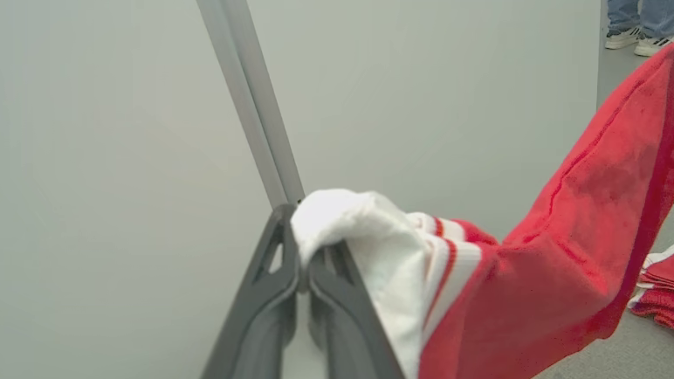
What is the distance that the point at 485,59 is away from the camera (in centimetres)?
90.1

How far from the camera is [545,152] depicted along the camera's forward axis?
1.129 metres

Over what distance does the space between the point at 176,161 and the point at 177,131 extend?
4.1cm

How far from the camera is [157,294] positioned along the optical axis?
59.7cm

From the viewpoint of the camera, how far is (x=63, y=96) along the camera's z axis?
1.511ft

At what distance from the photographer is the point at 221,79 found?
57.7 centimetres

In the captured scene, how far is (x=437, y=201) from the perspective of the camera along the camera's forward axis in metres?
0.943

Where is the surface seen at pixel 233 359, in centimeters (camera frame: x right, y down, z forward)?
(-1.6, 2.6, 6.3)

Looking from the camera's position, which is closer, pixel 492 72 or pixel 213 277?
pixel 213 277

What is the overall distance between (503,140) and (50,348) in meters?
0.969

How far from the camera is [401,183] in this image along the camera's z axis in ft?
2.820

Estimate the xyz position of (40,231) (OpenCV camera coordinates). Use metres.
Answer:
(-0.366, 0.052, 0.480)

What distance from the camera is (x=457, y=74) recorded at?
863 millimetres

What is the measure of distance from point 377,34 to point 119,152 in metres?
0.452

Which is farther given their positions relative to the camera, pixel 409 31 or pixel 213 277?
pixel 409 31

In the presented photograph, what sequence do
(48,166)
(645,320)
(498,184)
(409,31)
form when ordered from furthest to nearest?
1. (498,184)
2. (409,31)
3. (645,320)
4. (48,166)

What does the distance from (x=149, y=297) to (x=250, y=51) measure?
0.384m
